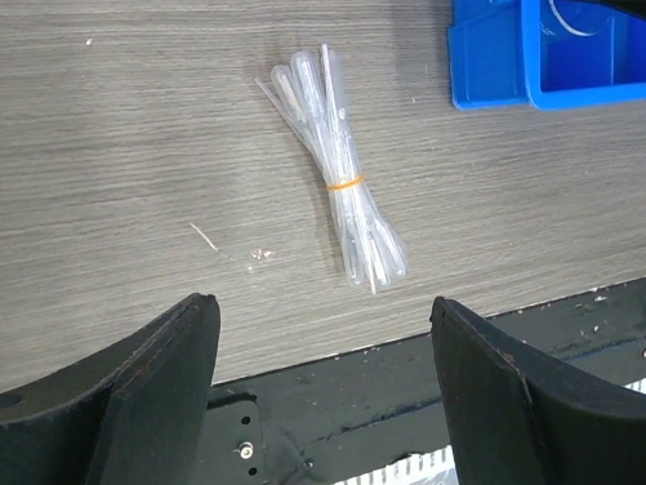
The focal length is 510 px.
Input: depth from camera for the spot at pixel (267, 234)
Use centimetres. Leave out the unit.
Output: 33.0
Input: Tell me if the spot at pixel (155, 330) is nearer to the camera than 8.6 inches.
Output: Yes.
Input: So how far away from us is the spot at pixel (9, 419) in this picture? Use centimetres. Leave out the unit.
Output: 5.8
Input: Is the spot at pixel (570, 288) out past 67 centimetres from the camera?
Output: No.
